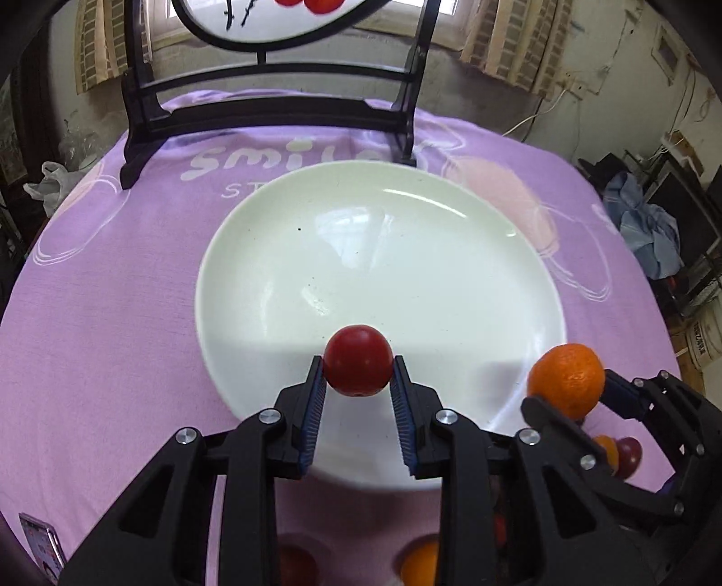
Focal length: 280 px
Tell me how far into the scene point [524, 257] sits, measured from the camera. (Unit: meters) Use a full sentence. Looking through the camera, point [524, 257] is about 0.21 m away.
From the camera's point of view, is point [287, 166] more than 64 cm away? Nope
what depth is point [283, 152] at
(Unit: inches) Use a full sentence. Along the camera's viewing axis, point [283, 152] is 11 in out.
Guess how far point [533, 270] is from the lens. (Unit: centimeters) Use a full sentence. Seen from the camera, point [533, 270] lies at a depth of 20 cm.
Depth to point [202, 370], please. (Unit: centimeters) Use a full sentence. The range from the camera to point [202, 370] is 15 cm.
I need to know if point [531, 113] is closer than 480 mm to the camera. Nope
